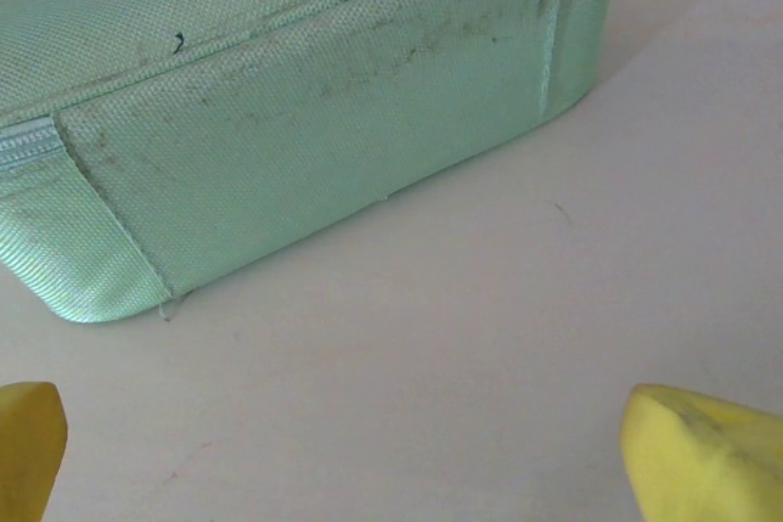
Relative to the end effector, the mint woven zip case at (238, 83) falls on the left.
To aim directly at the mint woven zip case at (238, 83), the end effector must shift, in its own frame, up.
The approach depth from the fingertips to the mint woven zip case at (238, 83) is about 10 centimetres.
